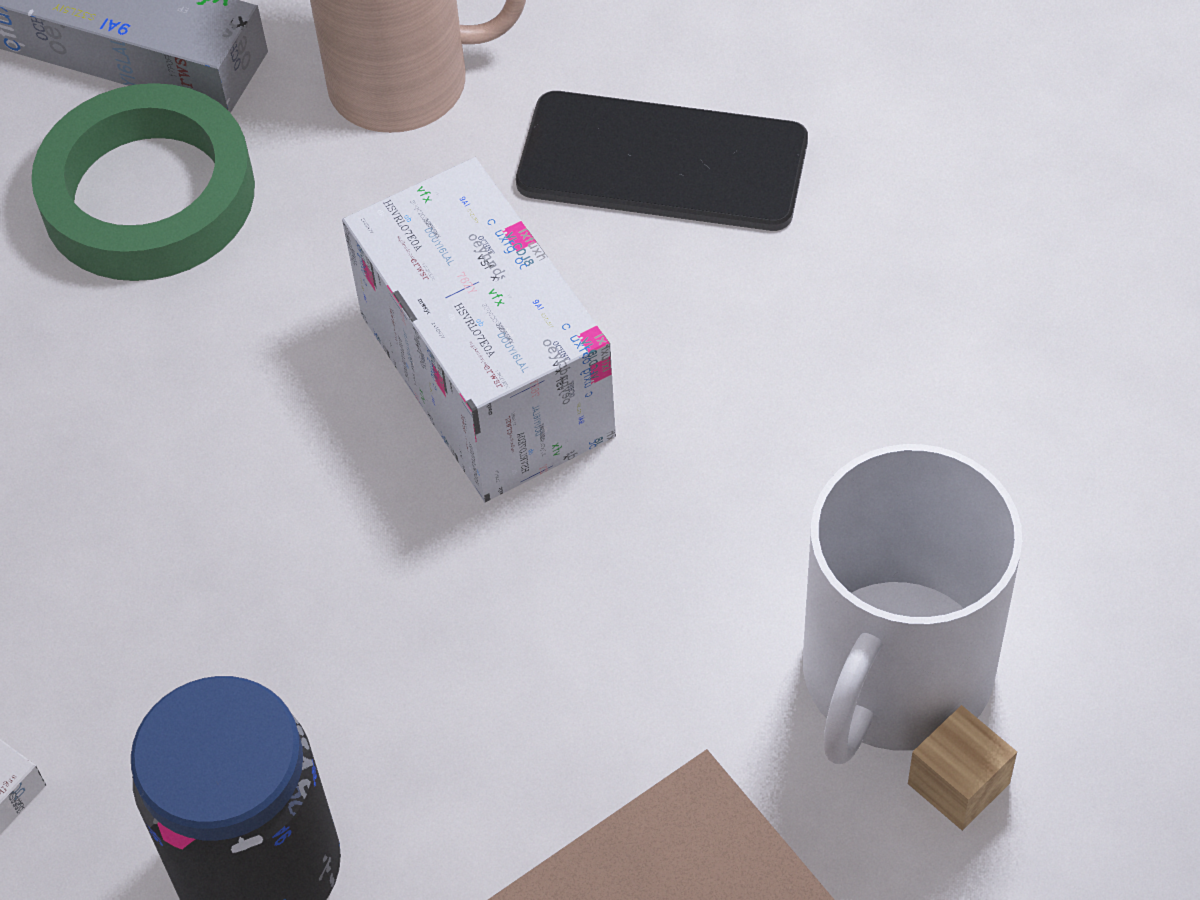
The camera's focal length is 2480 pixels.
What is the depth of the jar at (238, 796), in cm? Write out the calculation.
Real size ~ 7.0 cm
Edges: (146, 824), (318, 772)
Size in the image = sqrt((318 - 146)**2 + (824 - 772)**2) = 180 px
Distance from the camera = focal length * real size / size in the image = 2480 * 7.0 / 180 = 96.4 cm
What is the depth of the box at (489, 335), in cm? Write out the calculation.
Real size ~ 14.8 cm
Edges: (396, 193), (570, 458)
Size in the image = sqrt((570 - 396)**2 + (458 - 193)**2) = 317 px
Distance from the camera = focal length * real size / size in the image = 2480 * 14.8 / 317 = 115.8 cm
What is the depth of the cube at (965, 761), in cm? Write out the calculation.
Real size ~ 4.1 cm
Edges: (930, 803), (992, 731)
Size in the image = sqrt((992 - 930)**2 + (803 - 731)**2) = 95 px
Distance from the camera = focal length * real size / size in the image = 2480 * 4.1 / 95 = 107.0 cm
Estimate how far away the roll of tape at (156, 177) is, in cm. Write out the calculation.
Real size ~ 10.7 cm
Edges: (41, 216), (246, 147)
Size in the image = sqrt((246 - 41)**2 + (216 - 147)**2) = 216 px
Distance from the camera = focal length * real size / size in the image = 2480 * 10.7 / 216 = 122.9 cm
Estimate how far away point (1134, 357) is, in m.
1.19
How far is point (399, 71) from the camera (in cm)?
124.3
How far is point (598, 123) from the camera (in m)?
1.27
